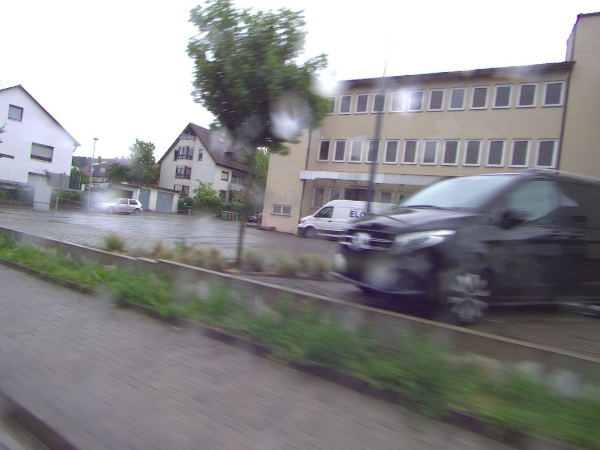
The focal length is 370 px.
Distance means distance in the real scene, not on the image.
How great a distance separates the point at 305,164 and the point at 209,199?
22413 millimetres

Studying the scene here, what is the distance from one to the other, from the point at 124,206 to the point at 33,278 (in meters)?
28.3

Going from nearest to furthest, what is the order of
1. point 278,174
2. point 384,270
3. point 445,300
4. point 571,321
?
point 445,300 → point 384,270 → point 571,321 → point 278,174

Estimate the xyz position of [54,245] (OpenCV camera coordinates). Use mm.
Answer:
(-4934, 403, 7210)

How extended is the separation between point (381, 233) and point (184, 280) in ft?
9.51

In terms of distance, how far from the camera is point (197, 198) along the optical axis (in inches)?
2012

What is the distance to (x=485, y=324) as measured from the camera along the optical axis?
4.39m

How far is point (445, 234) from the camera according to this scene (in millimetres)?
4090

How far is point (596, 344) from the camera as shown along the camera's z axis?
3997mm

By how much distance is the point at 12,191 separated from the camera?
28.0 metres

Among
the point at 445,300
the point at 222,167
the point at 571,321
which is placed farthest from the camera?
the point at 222,167

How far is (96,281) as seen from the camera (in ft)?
18.8

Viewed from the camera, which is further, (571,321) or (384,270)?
(571,321)

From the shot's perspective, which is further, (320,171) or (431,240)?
(320,171)

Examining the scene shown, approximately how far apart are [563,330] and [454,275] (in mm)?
1671

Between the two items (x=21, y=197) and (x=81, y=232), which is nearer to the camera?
(x=81, y=232)

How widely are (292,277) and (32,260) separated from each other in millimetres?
4963

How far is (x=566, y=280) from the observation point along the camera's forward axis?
15.3 ft

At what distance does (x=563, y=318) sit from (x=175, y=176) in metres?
55.5

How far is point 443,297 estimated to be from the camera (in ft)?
12.9

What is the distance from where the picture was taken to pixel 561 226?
15.5 feet

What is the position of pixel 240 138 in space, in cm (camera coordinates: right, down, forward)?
(-107, -147, 656)

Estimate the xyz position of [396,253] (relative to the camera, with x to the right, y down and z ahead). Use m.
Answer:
(1.07, 0.30, 4.16)
